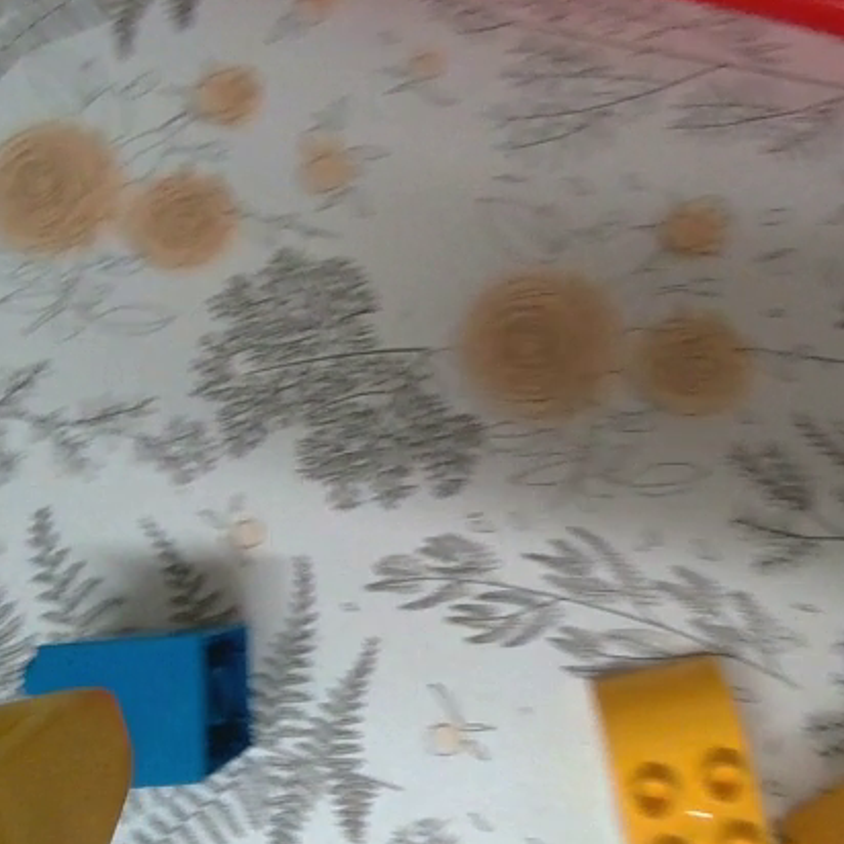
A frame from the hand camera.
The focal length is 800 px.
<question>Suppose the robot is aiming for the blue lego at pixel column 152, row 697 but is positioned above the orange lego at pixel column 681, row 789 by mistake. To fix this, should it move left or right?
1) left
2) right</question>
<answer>1)</answer>
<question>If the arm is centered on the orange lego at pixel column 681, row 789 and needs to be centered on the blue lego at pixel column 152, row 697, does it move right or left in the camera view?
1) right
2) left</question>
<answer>2)</answer>
